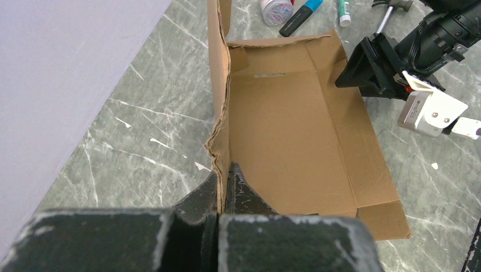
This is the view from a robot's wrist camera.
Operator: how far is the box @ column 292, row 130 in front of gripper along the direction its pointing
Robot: About 18.9cm.
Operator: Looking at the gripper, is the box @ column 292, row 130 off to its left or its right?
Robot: From what I can see, right.
